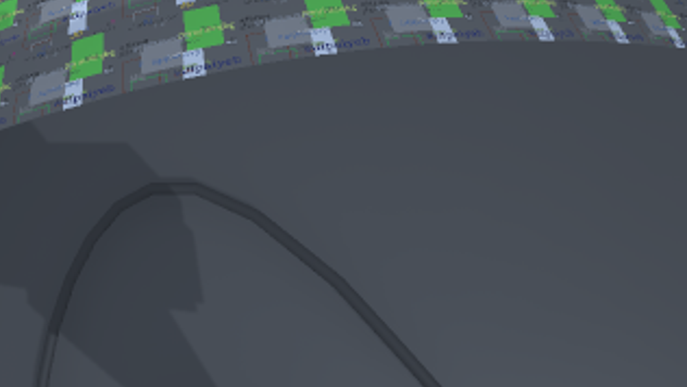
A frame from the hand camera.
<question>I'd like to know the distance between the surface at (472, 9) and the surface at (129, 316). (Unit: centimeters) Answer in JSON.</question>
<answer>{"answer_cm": 130.6}</answer>
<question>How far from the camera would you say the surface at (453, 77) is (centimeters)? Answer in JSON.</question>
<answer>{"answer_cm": 19.1}</answer>
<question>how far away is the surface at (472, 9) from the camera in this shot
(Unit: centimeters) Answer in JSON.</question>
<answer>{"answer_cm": 122.7}</answer>
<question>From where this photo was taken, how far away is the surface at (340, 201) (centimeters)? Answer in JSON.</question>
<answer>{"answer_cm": 16.4}</answer>
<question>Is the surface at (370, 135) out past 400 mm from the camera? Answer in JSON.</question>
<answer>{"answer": false}</answer>
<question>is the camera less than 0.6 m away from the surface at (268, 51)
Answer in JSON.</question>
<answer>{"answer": false}</answer>
